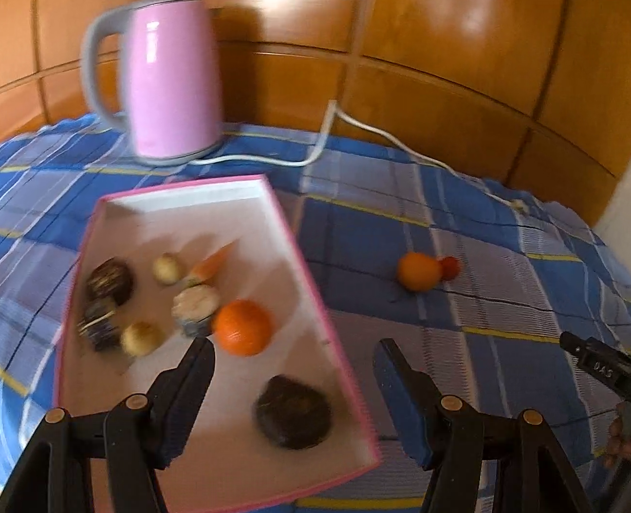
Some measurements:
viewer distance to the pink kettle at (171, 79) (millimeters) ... 292
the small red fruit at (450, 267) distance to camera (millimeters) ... 289
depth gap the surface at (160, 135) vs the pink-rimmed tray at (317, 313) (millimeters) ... 130
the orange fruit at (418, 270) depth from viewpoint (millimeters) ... 262
